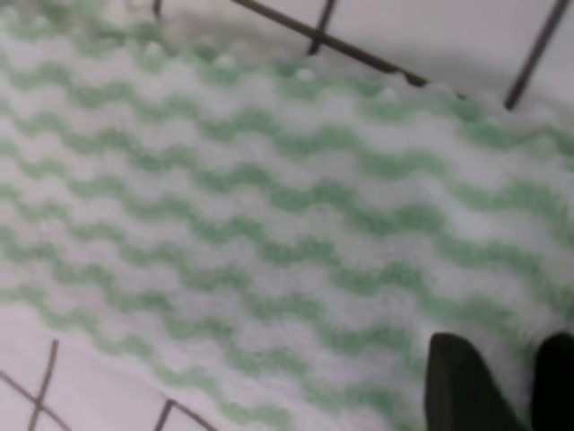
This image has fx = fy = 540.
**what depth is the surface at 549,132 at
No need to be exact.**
Estimated at 13 centimeters.

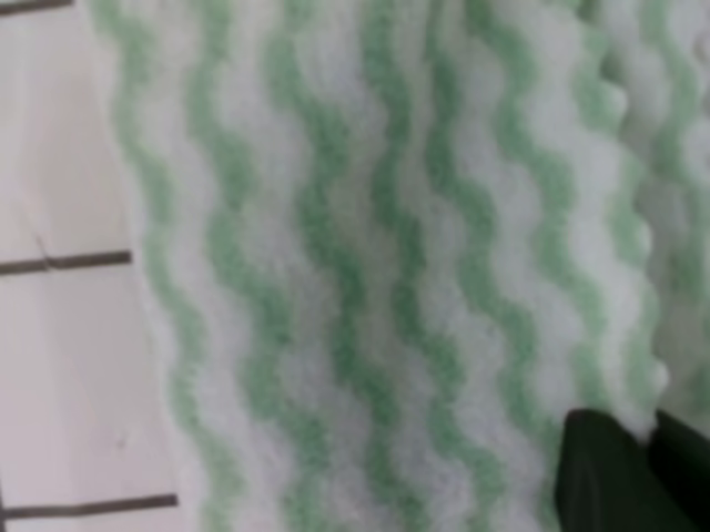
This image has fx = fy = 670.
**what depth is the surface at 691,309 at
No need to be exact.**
Estimated at 15 centimeters.

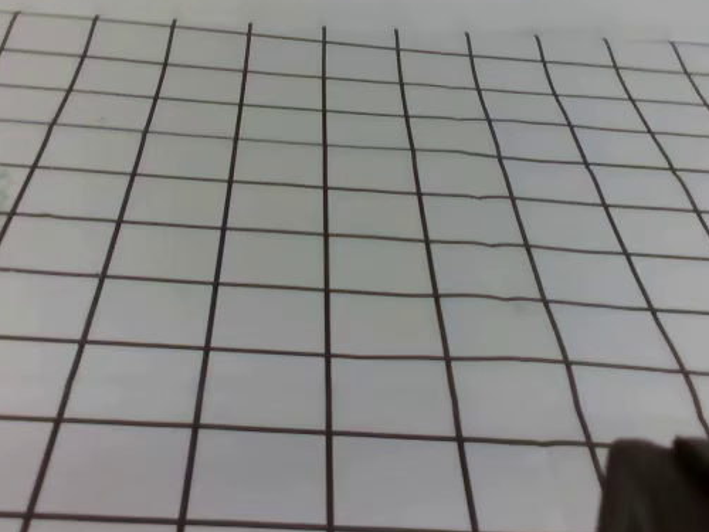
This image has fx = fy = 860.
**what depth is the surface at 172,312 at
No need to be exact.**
Estimated at 36 centimeters.

